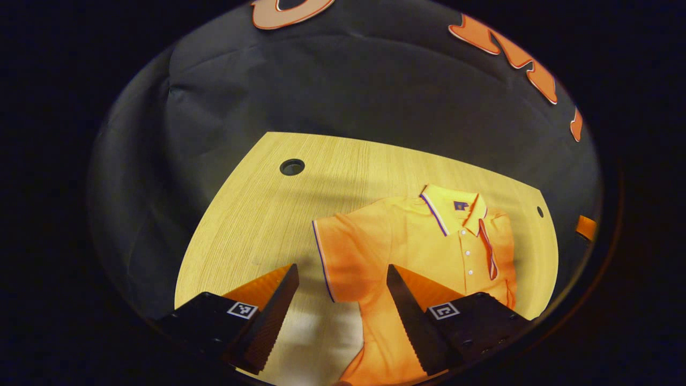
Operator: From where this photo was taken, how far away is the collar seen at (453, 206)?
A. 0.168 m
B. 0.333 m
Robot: B.
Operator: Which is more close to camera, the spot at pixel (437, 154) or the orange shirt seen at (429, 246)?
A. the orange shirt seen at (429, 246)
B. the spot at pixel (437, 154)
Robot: A.
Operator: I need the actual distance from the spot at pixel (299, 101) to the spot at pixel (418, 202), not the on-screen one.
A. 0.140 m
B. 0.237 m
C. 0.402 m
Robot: C.
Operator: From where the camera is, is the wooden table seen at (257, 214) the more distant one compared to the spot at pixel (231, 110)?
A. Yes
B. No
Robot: B.
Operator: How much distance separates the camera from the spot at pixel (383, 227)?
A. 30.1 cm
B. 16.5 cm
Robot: A.
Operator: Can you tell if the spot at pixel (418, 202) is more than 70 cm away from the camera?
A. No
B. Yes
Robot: A.
